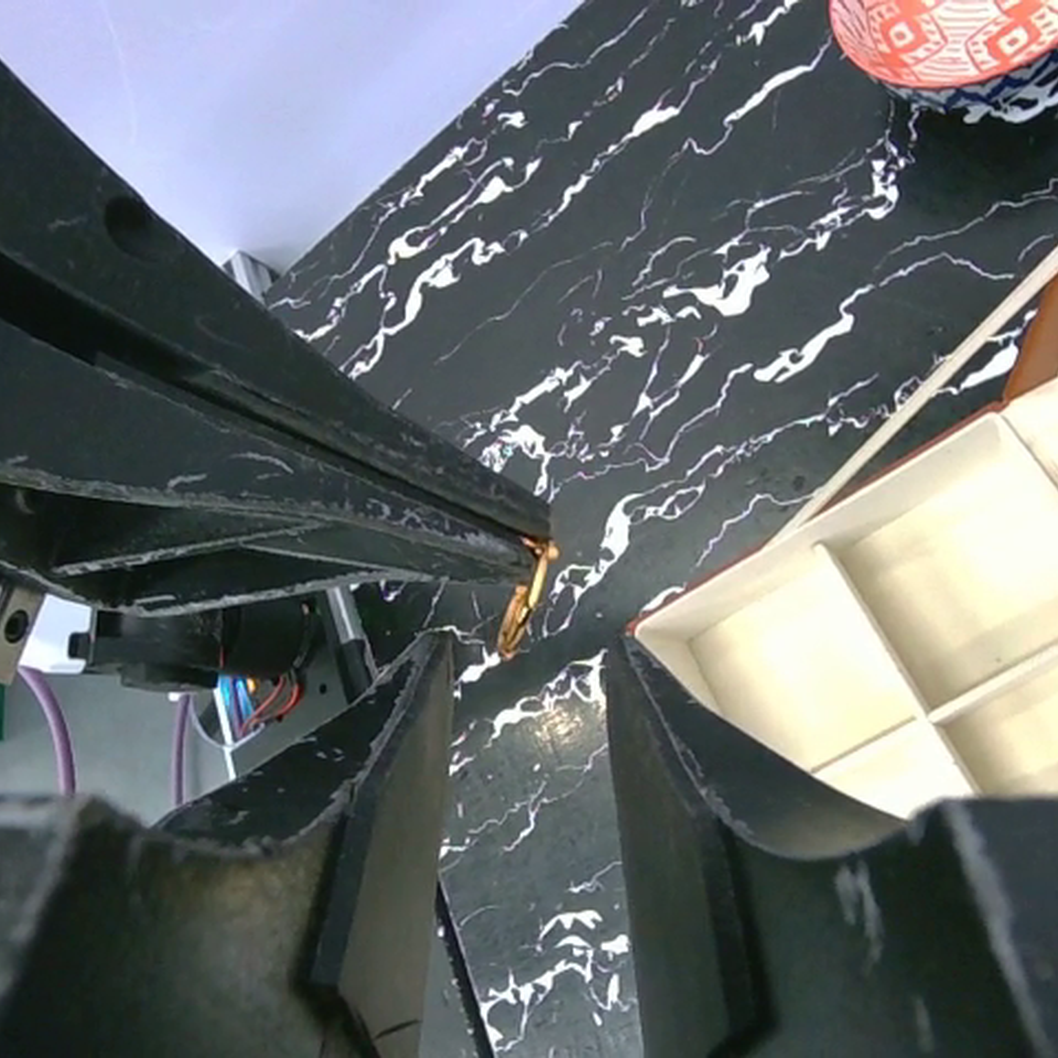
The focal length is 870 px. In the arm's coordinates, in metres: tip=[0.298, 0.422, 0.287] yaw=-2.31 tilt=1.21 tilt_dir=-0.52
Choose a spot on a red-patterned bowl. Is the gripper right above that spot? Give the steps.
Red-patterned bowl: at (942, 54)
Where the gripper would land: (847, 729)
Offset right in the picture: about 0.079 m
Offset up in the picture: about 0.307 m
Picture right, in the arm's axes = (cos(yaw), sin(yaw)) = (cos(-2.31), sin(-2.31)) = (-0.674, -0.739)
Picture up, in the arm's axes = (-sin(yaw), cos(yaw)) = (0.739, -0.674)
Move = offset right * picture right + offset up * picture up = 0.079 * (-0.674, -0.739) + 0.307 * (0.739, -0.674) = (0.174, -0.265) m
New position = tip + move = (0.298, 0.422) + (0.174, -0.265) = (0.472, 0.157) m
Length of the move = sqrt(0.174^2 + (-0.265)^2) = 0.317 m
Lined up (within 0.02 m)? 0.317 >= 0.02, so no
